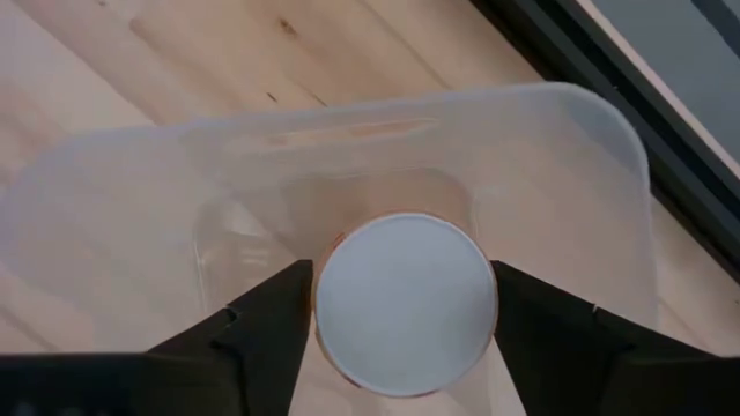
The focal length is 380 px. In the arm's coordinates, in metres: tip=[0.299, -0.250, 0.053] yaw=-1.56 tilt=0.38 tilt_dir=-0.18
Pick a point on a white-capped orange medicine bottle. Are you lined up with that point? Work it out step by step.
White-capped orange medicine bottle: at (404, 303)
Where the gripper would land: (405, 273)
Error right in the image ≈ -0.004 m
Error up in the image ≈ -0.004 m
Image right, in the arm's axes = (cos(yaw), sin(yaw)) = (cos(-1.56), sin(-1.56)) = (0.011, -1.000)
Image up, in the arm's axes = (-sin(yaw), cos(yaw)) = (1.000, 0.011)
Move = error right × image right + error up × image up = -0.004 × (0.011, -1.000) + (-0.004) × (1.000, 0.011) = (-0.004, 0.004) m
Goal = tip + move = (0.299, -0.250) + (-0.004, 0.004) = (0.295, -0.246) m
Length of the move = √((-0.004)² + 0.004²) = 0.006 m
Lined up (within 0.02 m)? 0.006 < 0.02, so yes
